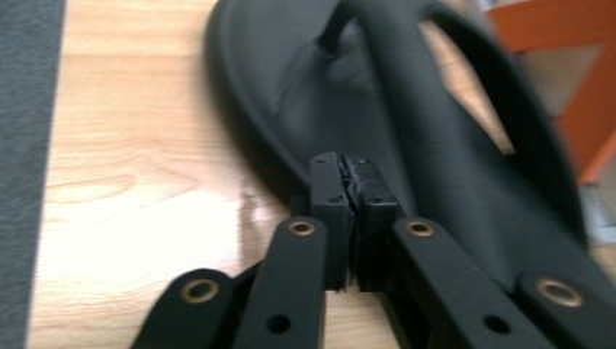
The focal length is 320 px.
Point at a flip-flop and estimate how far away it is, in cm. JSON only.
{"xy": [324, 70], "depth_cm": 17.1}
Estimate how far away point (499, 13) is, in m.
0.22
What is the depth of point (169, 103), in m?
0.15
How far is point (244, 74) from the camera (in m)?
0.14
